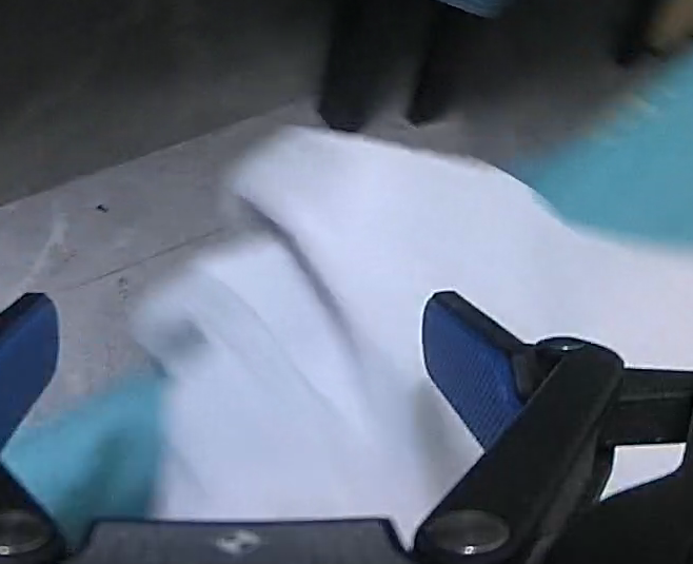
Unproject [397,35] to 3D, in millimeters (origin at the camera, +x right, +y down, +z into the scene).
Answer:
(57, -255, 787)

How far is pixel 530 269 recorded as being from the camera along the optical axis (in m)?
0.22

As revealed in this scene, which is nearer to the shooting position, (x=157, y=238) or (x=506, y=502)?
(x=506, y=502)

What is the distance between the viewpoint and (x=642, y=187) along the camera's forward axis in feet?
0.95

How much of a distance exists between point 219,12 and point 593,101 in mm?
496

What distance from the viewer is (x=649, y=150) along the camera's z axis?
0.996ft

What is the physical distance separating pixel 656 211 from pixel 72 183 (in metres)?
0.61

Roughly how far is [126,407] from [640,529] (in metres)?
0.16

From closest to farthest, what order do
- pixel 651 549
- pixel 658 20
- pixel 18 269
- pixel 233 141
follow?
pixel 651 549 → pixel 18 269 → pixel 233 141 → pixel 658 20

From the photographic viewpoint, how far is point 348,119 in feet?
2.78

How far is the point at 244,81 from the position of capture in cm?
86.5

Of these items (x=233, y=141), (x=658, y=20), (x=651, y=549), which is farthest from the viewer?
(x=658, y=20)

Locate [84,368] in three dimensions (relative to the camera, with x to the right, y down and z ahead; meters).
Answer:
(-0.222, 0.080, 0.647)

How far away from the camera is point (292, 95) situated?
86.6 cm

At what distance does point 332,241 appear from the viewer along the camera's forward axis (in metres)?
0.21

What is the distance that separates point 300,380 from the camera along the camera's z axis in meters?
0.20

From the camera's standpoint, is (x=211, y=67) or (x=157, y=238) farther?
(x=211, y=67)

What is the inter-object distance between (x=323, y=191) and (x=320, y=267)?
26 millimetres

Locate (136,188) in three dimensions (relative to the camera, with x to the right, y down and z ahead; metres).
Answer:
(-0.210, -0.092, 0.759)

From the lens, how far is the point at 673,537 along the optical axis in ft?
0.20

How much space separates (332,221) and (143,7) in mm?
805

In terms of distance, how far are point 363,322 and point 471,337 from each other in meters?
0.08
